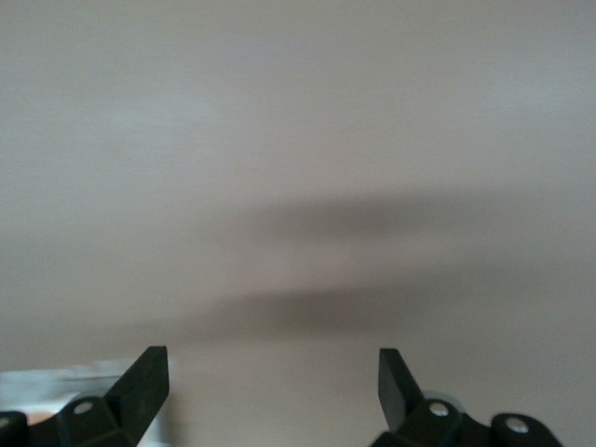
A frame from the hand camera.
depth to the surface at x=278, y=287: 267 mm
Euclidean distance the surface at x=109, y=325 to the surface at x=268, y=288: 121 mm
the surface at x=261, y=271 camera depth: 264 mm
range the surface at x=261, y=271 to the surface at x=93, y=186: 131 mm
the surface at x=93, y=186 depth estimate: 249 mm
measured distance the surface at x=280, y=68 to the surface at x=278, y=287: 154 mm
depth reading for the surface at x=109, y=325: 264 mm
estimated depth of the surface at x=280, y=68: 243 mm
